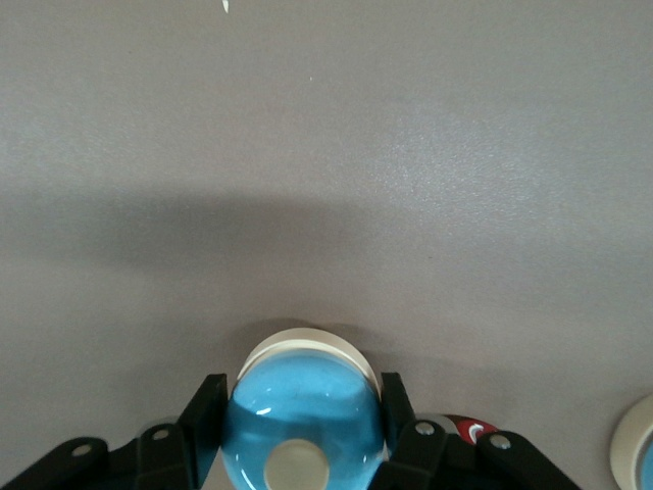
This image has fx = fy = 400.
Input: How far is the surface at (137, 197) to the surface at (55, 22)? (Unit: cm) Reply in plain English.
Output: The actual distance between the surface at (137, 197) and the surface at (55, 22) is close to 7.8 cm.
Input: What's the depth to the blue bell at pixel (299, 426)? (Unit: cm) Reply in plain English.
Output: In this image, the depth of the blue bell at pixel (299, 426) is roughly 12.4 cm.
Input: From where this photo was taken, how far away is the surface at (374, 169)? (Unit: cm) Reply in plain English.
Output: The surface at (374, 169) is at a depth of 17.0 cm.
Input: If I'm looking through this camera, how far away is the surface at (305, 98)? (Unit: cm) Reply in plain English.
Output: From where the picture was taken, the surface at (305, 98) is about 16.6 cm away.
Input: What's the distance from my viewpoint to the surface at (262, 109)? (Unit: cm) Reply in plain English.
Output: The surface at (262, 109) sits 16.7 cm from the camera.
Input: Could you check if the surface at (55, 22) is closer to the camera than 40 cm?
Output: Yep
